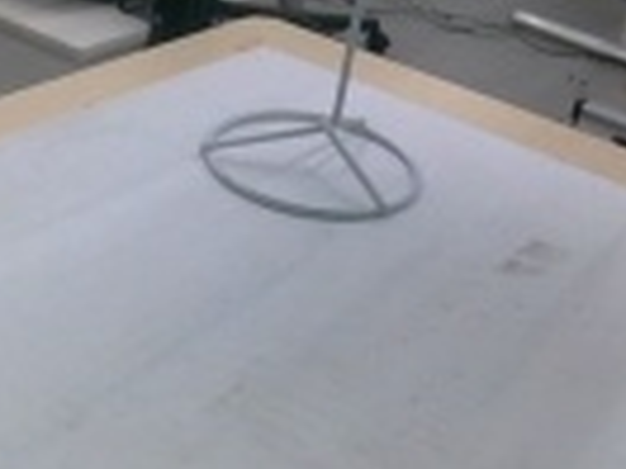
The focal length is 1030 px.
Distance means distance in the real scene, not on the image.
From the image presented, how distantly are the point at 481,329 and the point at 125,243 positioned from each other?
0.19 m

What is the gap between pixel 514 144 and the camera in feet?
2.47

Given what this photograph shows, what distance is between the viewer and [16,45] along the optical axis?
7.927 feet

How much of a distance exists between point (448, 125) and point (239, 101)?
0.505 ft

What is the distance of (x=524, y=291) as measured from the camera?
22.43 inches

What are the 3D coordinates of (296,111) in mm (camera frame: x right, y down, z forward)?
(-13, -87, 735)

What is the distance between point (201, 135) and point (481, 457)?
318 millimetres

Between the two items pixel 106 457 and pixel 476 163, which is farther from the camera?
pixel 476 163

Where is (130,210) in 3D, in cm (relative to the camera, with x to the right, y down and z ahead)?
(-10.2, -1.3, 57.4)

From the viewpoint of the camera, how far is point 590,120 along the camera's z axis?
2.66m

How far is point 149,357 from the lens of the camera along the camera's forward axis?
0.46 m

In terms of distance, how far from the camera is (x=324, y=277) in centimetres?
54.8

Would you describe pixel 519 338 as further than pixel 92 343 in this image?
Yes

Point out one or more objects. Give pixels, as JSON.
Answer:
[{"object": "white wire rack", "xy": [315, 158]}]

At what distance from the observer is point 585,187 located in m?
0.71

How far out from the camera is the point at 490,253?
0.60 meters

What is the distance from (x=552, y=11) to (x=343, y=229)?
304.5 centimetres

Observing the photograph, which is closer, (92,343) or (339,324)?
(92,343)
